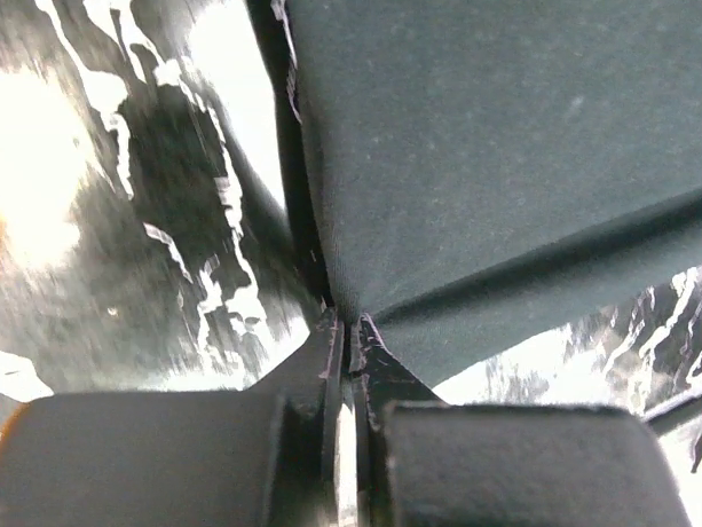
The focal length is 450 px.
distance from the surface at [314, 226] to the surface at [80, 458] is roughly 0.112 metres
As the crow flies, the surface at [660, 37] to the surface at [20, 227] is 0.219 metres.
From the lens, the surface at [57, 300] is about 0.120 metres away.
